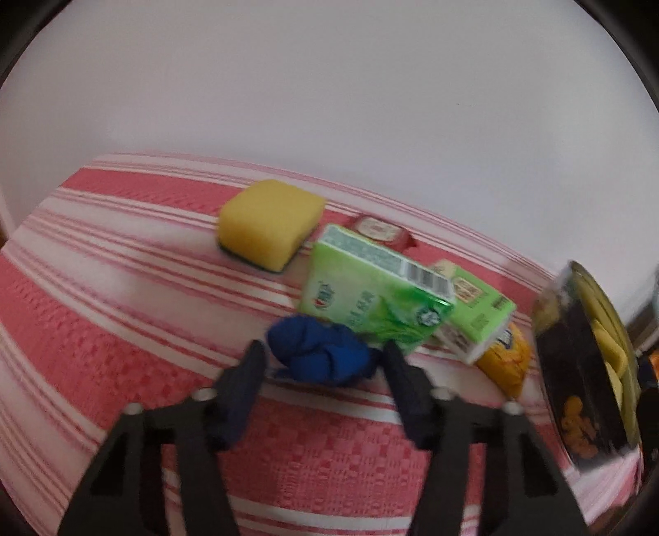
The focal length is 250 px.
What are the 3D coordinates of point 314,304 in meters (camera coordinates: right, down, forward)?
(-0.007, 0.017, 0.142)

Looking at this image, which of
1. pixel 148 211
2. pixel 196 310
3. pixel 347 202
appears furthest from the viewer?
pixel 347 202

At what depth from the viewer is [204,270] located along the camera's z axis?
0.18m

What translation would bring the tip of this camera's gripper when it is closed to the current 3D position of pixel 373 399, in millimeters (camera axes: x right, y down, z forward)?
(27, 37, 1)

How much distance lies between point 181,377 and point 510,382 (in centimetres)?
22.1

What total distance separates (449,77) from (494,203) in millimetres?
187

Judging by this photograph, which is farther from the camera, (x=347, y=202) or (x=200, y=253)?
(x=347, y=202)

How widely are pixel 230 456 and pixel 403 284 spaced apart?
120mm

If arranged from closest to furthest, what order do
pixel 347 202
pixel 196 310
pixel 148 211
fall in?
pixel 196 310 < pixel 148 211 < pixel 347 202

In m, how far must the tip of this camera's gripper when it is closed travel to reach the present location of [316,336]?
0.02

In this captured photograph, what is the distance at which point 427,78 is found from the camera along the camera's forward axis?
7.86 inches

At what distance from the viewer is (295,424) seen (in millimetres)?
114

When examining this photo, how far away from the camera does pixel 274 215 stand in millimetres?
171

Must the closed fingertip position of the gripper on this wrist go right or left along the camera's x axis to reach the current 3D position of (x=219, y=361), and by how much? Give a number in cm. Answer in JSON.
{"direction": "left", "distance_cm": 6.2}

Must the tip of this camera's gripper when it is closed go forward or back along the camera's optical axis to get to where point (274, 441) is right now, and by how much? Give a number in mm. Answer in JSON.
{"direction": "back", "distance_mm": 26}

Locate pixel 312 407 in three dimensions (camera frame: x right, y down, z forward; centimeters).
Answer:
(-0.7, 7.0, 12.1)

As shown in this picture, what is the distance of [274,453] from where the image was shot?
10.1 cm

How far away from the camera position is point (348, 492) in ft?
0.30

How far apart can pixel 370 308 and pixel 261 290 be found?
83 millimetres

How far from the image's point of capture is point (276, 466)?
9.6 cm

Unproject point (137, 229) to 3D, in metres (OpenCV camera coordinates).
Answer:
(-0.176, -0.042, 0.186)

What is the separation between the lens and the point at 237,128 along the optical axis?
0.27 m

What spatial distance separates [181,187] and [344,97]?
0.678 feet

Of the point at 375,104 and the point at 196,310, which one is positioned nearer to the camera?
the point at 196,310

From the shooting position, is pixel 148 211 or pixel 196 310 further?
pixel 148 211

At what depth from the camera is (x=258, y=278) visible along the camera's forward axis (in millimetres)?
180

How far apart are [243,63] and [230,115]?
71 millimetres
